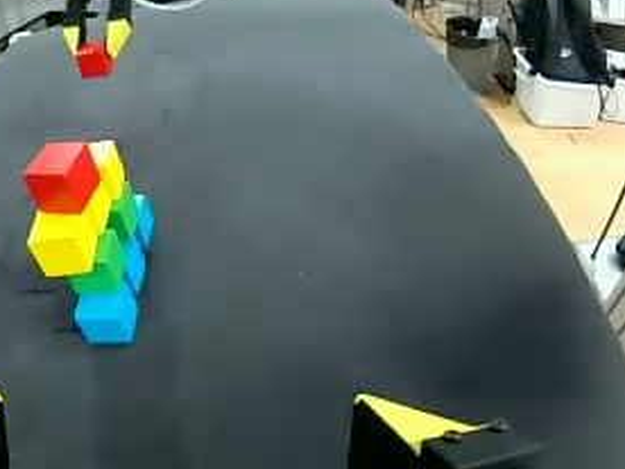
What distance is the spot at pixel x=519, y=32 from the camera at in cm? Round it.
Answer:
173 cm.
What's the depth of the spot at pixel x=571, y=103 in this frame in cm? Round it.
Answer:
173 cm.
how far away is the spot at pixel x=349, y=112 from the camera in this shot
Give it in cm. Round it.
Answer:
48 cm.
In this image, which is closer: the spot at pixel x=386, y=390 or the spot at pixel x=254, y=248?
Answer:
The spot at pixel x=386, y=390.
What distance is the spot at pixel x=107, y=94 from the camera at in cm? Round it.
Answer:
53 cm.
What is the depth value of the spot at pixel x=417, y=94 in cm? Round it.
Answer:
50 cm.
The spot at pixel x=107, y=94 from the spot at pixel x=386, y=390, distance in cm? Round it.
Answer:
47 cm.
